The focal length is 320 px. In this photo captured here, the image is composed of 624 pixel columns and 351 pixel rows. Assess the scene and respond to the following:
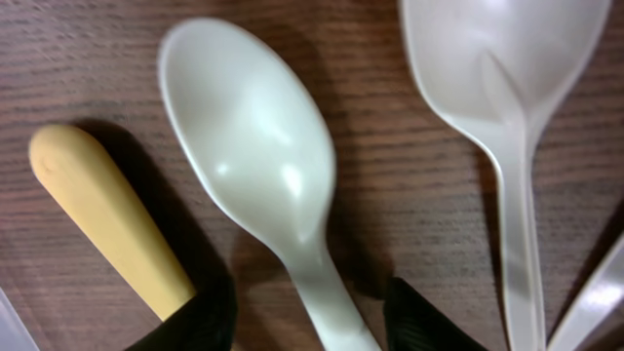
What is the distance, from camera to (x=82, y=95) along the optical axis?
78 millimetres

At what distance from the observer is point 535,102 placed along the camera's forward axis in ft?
0.248

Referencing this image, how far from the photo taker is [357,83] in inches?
2.96

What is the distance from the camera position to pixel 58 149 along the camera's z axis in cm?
8.0

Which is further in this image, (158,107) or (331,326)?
(331,326)

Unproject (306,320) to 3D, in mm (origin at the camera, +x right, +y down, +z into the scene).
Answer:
(-1, 49, 105)

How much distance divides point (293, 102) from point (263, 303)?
67 mm

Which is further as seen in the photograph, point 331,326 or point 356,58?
point 331,326

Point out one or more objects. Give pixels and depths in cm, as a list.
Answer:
- white spoon [258,146]: 7.7 cm
- yellow spoon [107,214]: 8.5 cm

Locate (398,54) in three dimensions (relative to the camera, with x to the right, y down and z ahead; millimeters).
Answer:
(20, -28, 72)

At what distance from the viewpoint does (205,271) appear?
0.324ft

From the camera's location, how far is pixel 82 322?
0.359 ft

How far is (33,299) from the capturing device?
0.347 ft

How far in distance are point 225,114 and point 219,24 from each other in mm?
20

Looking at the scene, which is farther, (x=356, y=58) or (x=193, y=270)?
(x=193, y=270)

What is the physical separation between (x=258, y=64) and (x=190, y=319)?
5.6 cm

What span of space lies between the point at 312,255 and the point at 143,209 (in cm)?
5.0

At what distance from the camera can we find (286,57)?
0.073 m
